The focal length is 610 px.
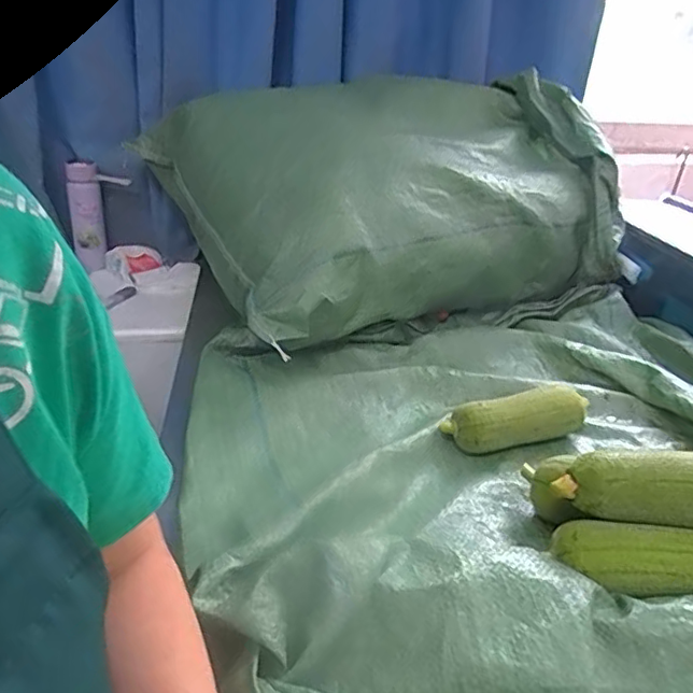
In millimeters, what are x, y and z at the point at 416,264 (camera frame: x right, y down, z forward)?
(98, -115, 844)

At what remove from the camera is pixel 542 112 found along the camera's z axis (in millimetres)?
1101

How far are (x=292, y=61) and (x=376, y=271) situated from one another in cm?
64.9

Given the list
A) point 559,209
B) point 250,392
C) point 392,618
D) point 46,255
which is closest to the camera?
point 46,255

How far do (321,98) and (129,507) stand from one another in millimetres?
1005

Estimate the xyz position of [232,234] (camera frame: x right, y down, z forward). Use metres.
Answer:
(-0.173, -0.171, 0.922)

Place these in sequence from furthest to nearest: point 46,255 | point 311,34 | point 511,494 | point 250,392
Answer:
point 311,34 > point 250,392 > point 511,494 > point 46,255

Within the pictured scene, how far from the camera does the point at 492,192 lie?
888 millimetres

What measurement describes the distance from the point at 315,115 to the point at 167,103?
35.5 cm

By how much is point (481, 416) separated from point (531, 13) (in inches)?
37.02

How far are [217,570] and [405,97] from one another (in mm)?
1032

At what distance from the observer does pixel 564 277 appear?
1.077m

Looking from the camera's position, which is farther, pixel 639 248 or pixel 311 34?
pixel 311 34

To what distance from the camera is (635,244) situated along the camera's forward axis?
1055 millimetres

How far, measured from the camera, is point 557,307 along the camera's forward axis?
1.036m

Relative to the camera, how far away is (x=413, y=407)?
788mm

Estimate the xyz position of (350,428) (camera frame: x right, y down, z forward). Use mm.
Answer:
(5, 99, 729)

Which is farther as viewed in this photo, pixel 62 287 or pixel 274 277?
pixel 274 277

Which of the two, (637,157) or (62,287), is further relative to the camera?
(637,157)

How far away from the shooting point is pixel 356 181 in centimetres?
84.3

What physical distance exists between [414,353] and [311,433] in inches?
9.78

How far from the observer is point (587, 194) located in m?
1.035

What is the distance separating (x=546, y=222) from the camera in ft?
3.138
